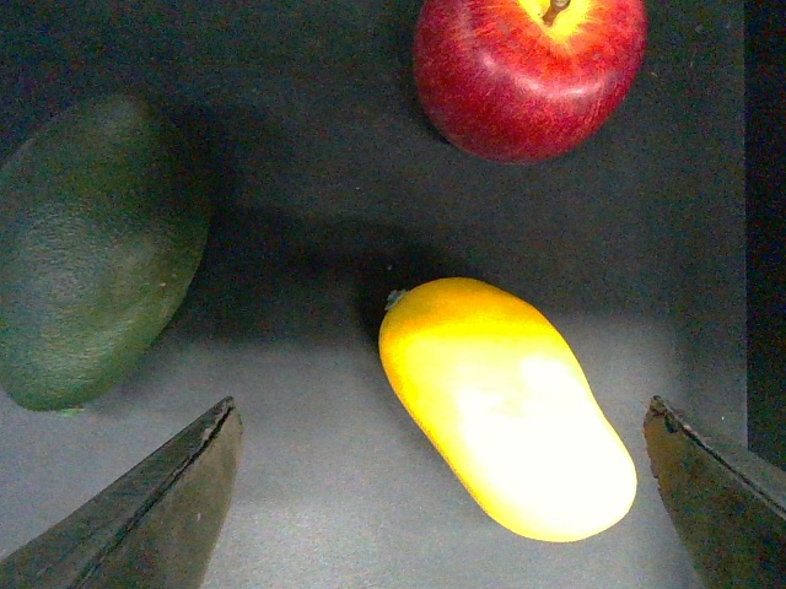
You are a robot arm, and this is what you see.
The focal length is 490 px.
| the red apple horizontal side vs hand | right |
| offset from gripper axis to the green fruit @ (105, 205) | left by 8.6 cm, then up by 2.7 cm |
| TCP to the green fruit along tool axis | 5.0 cm |
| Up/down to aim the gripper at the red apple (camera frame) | up |
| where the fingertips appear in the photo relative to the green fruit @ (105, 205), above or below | below |
